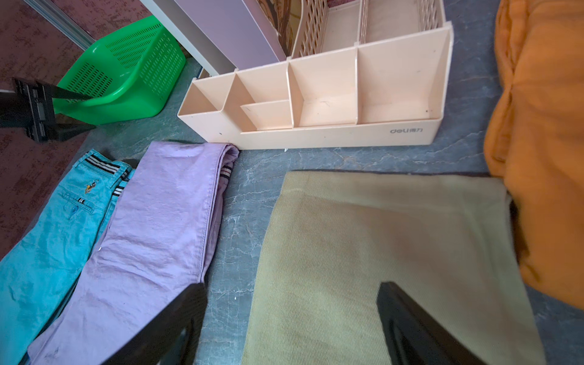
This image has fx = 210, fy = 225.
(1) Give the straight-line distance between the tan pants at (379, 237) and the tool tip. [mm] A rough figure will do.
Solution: 149 mm
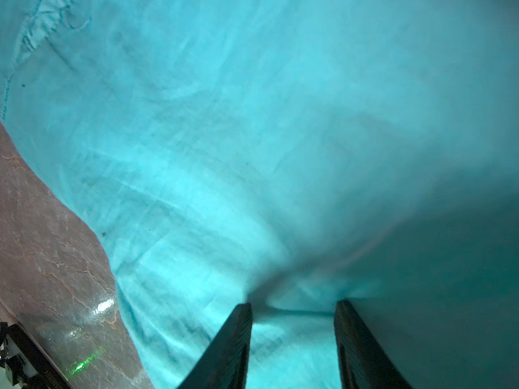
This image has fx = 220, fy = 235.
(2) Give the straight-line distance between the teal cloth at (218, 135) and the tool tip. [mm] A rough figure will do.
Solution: 80 mm
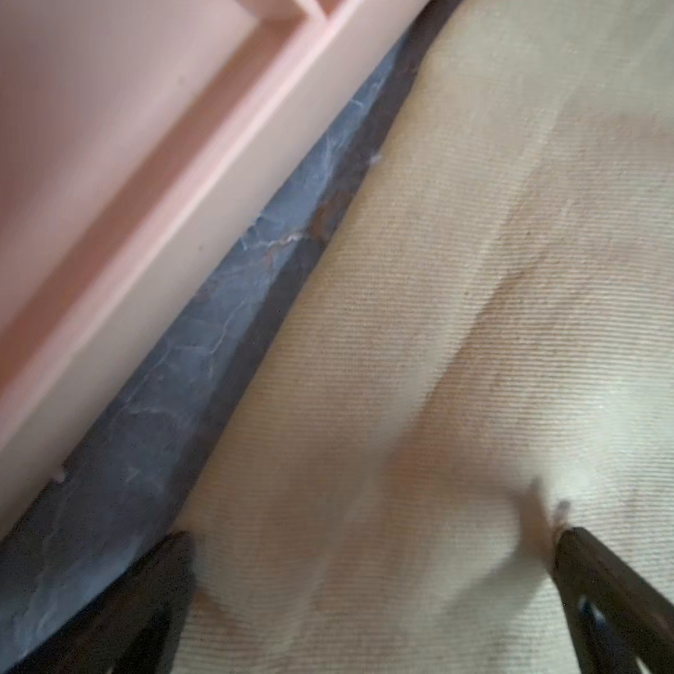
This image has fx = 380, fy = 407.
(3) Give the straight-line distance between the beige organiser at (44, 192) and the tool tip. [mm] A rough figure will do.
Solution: 107 mm
